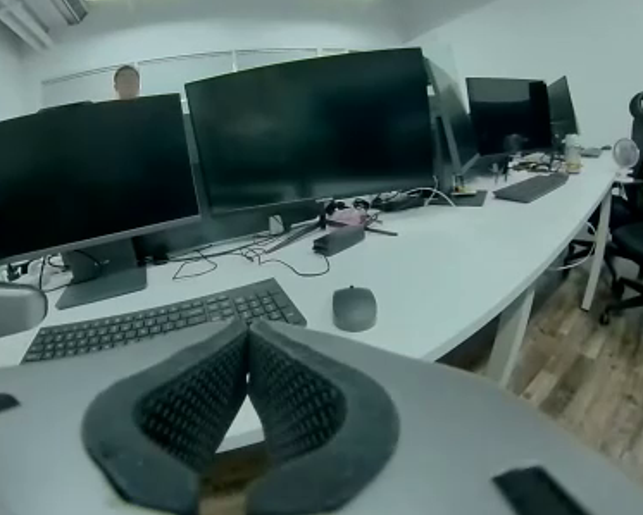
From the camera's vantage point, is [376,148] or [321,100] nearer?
[321,100]

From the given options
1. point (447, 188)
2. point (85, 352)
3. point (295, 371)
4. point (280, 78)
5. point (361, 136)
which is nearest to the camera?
point (295, 371)

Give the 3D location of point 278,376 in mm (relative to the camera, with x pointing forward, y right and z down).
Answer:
(93, -14, 43)

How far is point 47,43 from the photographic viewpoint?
1177 millimetres

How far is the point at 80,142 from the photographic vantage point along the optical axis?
35.9 cm

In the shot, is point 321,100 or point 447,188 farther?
point 447,188

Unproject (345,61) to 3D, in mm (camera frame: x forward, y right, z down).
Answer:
(523, 82, -459)

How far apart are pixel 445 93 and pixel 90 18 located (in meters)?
3.703

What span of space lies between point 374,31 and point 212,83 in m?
4.132

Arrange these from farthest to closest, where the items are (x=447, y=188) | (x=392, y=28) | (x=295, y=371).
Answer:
(x=392, y=28)
(x=447, y=188)
(x=295, y=371)

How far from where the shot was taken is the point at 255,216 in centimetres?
75.8

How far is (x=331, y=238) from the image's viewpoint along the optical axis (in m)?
0.614

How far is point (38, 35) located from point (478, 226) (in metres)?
3.861

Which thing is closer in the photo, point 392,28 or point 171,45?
point 171,45

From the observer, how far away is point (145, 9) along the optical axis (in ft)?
5.436

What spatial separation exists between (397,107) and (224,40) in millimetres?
3022

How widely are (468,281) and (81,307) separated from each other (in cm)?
72.3

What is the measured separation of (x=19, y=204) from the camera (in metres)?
0.311

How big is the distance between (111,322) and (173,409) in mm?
388

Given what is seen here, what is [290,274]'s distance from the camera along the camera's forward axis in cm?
53.4

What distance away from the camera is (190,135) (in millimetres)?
549

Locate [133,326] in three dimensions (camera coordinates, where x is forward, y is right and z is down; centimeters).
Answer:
(33.0, -27.1, 11.8)

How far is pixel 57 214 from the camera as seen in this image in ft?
1.224
